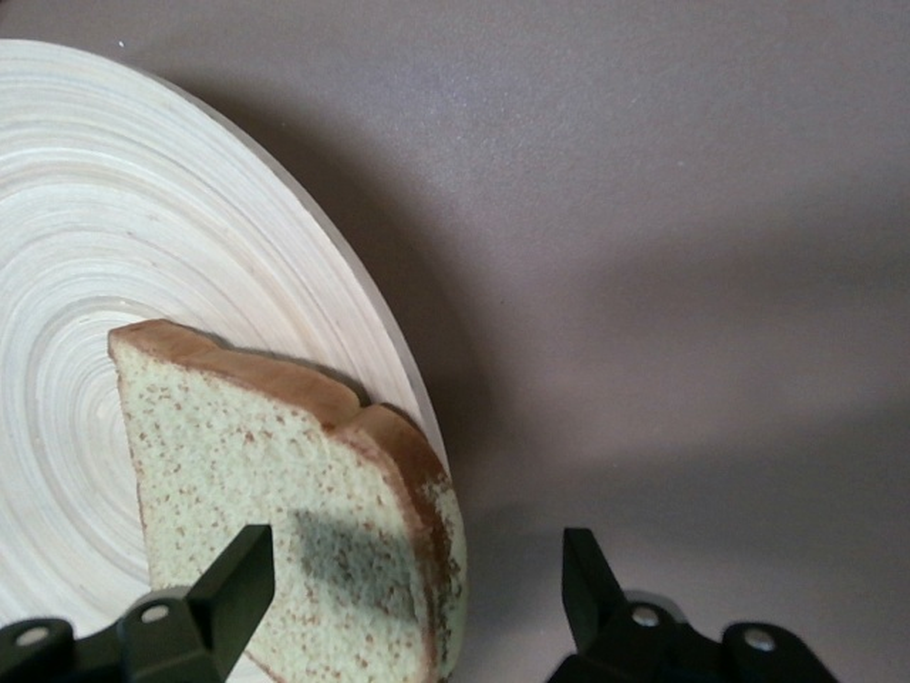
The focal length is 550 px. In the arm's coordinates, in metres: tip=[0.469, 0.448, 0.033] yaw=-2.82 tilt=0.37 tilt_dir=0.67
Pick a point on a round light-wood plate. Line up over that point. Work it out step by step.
Round light-wood plate: at (144, 209)
Going straight down, the gripper lands at: (422, 544)
Gap right in the picture ≈ -0.101 m
Gap up in the picture ≈ 0.099 m
Picture right, in the arm's axes = (cos(yaw), sin(yaw)) = (cos(-2.82), sin(-2.82)) = (-0.949, -0.316)
Picture up, in the arm's axes = (-sin(yaw), cos(yaw)) = (0.316, -0.949)
Move = gap right × picture right + gap up × picture up = -0.101 × (-0.949, -0.316) + 0.099 × (0.316, -0.949) = (0.127, -0.062) m
New position = tip + move = (0.469, 0.448) + (0.127, -0.062) = (0.596, 0.386) m
Distance to move = √(0.127² + (-0.062)²) = 0.141 m
Lined up before the move (within 0.02 m)? 0.141 ≥ 0.02, so no
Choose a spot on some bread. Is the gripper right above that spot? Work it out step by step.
Bread: at (242, 437)
Going straight down, the gripper lands at: (422, 544)
Gap right in the picture ≈ -0.055 m
Gap up in the picture ≈ 0.031 m
Picture right, in the arm's axes = (cos(yaw), sin(yaw)) = (cos(-2.82), sin(-2.82)) = (-0.949, -0.316)
Picture up, in the arm's axes = (-sin(yaw), cos(yaw)) = (0.316, -0.949)
Move = gap right × picture right + gap up × picture up = -0.055 × (-0.949, -0.316) + 0.031 × (0.316, -0.949) = (0.062, -0.012) m
New position = tip + move = (0.469, 0.448) + (0.062, -0.012) = (0.531, 0.436) m
Distance to move = √(0.062² + (-0.012)²) = 0.063 m
Lined up (within 0.02 m)? 0.063 ≥ 0.02, so no
